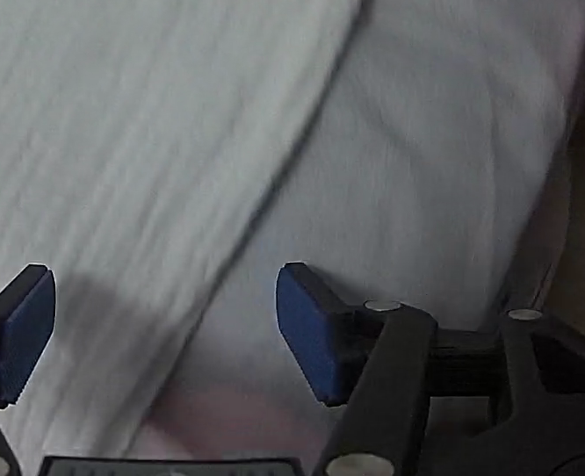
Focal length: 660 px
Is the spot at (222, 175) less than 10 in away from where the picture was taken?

Yes.

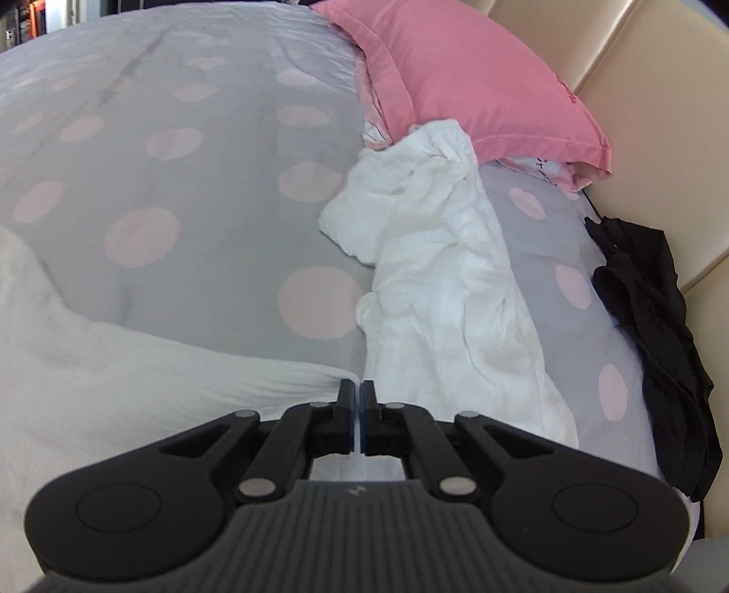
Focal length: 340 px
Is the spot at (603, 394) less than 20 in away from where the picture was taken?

Yes.

